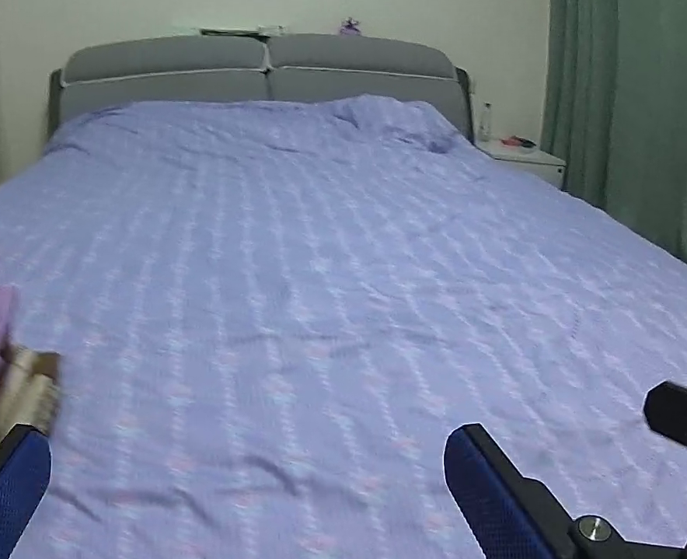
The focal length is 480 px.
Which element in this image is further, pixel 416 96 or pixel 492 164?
pixel 416 96

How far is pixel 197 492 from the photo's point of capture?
1.078 ft

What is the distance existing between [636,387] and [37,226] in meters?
0.980

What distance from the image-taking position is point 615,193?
1.927 m

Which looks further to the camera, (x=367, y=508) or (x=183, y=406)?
(x=183, y=406)

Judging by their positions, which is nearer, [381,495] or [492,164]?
[381,495]

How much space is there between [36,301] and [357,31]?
2034 millimetres

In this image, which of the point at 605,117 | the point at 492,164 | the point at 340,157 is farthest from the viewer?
the point at 605,117

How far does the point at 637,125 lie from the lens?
67.59 inches

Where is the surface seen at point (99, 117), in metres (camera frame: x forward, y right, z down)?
(1.538, -0.876, -0.615)

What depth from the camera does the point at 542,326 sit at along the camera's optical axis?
58.8 cm

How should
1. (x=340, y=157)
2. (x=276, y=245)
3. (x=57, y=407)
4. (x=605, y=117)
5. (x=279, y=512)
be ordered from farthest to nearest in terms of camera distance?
(x=605, y=117) > (x=340, y=157) > (x=276, y=245) > (x=57, y=407) > (x=279, y=512)

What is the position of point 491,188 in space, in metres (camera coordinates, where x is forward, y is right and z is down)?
(1.134, 0.371, -0.221)

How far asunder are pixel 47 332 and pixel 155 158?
82.7 cm

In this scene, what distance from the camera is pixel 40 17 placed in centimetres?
166.1

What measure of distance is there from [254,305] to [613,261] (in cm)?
68.4

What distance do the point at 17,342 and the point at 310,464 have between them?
0.357 m

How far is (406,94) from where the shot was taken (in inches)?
76.86

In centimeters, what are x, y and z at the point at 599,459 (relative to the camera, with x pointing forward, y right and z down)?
(40.3, 26.2, 16.9)

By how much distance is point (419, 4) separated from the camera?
2.079 m

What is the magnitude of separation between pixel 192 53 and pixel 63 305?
1600mm

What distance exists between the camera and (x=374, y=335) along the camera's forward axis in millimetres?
530

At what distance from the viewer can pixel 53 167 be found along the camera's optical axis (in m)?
1.166
